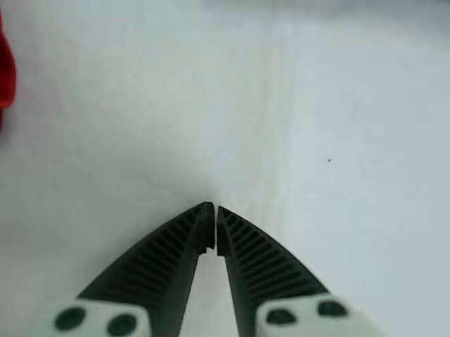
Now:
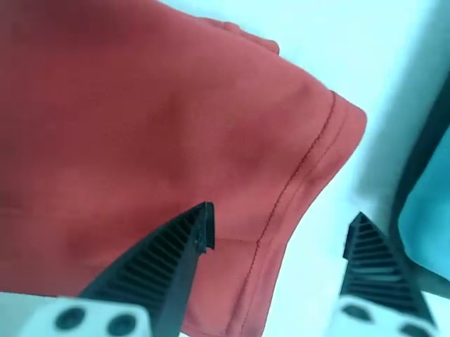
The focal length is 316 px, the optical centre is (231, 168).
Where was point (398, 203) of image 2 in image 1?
out of view
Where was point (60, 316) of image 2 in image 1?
on the gripper
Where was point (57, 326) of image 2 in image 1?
on the gripper
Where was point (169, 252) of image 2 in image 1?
on the gripper
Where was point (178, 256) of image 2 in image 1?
on the gripper
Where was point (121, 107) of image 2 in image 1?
out of view
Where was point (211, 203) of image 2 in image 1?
on the gripper
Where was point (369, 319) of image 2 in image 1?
on the gripper
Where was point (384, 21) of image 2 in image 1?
out of view
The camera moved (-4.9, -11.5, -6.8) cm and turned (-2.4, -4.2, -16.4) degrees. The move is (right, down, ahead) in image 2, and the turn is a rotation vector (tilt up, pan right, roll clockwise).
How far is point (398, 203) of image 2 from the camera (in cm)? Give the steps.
In image 1: out of view, so can't triangulate
Estimated depth ≈ 16.8 cm
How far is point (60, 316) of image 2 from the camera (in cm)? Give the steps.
In image 1: it moves with the camera, so can't triangulate
Estimated depth ≈ 7.1 cm
